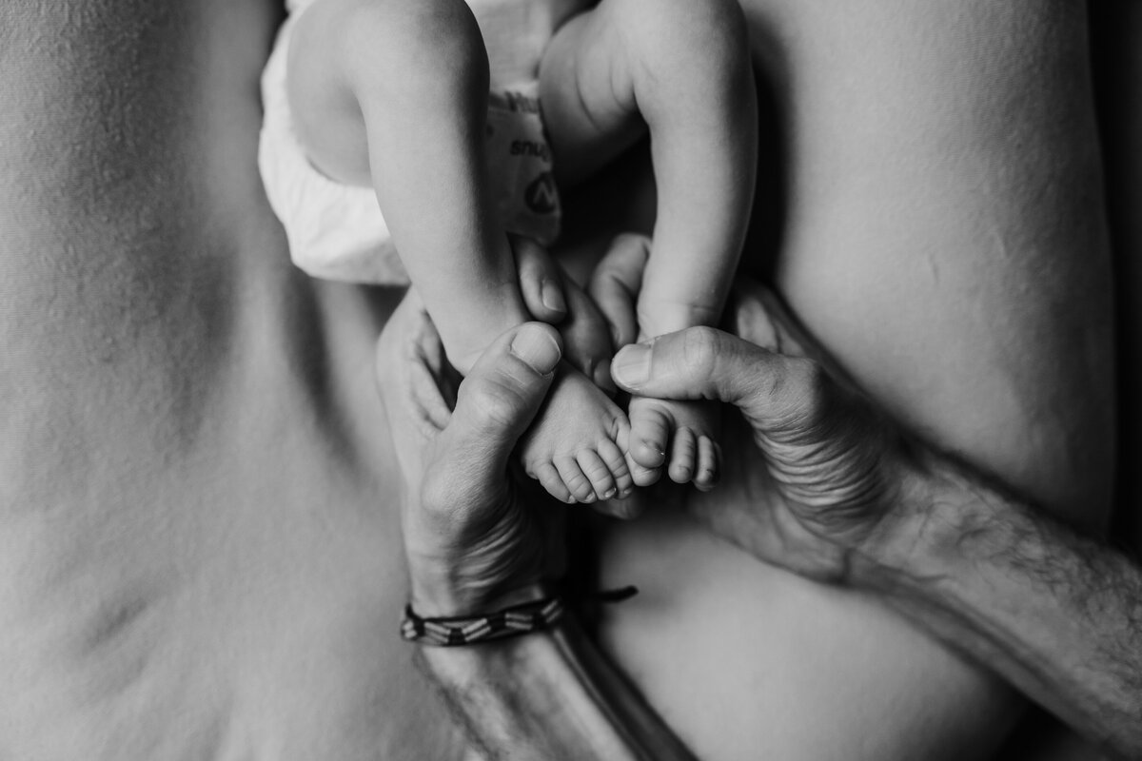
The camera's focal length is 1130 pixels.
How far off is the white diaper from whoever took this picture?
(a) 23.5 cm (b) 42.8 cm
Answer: b
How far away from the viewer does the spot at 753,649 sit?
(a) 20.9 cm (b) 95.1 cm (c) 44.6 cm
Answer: c
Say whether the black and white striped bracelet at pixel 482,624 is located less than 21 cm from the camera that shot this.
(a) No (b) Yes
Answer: a
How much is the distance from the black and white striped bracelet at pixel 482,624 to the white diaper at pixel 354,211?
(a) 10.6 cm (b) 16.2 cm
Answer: b
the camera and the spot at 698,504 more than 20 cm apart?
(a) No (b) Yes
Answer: b
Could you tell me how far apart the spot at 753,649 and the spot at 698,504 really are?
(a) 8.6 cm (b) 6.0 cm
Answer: b
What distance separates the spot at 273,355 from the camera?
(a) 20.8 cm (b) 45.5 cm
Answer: b
